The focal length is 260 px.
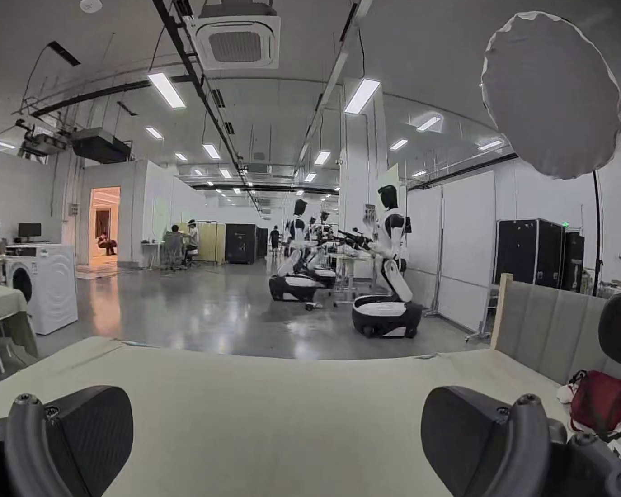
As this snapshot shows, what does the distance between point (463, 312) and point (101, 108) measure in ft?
31.853

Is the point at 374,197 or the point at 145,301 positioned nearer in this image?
the point at 145,301

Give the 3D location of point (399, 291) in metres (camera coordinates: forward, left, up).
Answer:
(2.568, -0.932, -0.430)

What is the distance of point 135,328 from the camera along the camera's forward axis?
2145 millimetres

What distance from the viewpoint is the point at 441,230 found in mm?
3253

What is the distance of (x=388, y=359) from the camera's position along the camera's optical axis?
100.1 centimetres

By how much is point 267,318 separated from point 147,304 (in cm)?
173.0

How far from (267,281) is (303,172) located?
15.948 feet

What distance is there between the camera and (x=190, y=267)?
6.570 m

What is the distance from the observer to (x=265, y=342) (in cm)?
227.2

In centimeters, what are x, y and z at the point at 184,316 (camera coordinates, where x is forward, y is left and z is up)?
(275.6, 150.1, -81.2)

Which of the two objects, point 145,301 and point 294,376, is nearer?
point 294,376

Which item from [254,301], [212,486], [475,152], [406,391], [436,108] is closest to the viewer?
[212,486]

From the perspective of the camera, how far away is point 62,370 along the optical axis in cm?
52.0

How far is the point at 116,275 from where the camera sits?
15.518 feet

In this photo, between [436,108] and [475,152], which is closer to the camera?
[436,108]

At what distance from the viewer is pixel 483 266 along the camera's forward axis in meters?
2.410

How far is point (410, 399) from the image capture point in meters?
0.683

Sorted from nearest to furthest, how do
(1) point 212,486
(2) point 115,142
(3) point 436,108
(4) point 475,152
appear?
(1) point 212,486, (2) point 115,142, (3) point 436,108, (4) point 475,152

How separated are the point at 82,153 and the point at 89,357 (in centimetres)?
696.2

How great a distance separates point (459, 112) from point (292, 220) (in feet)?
21.815

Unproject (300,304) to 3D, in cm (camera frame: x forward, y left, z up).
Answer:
(375.3, 14.3, -83.2)

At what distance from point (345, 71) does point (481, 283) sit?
562.6 cm
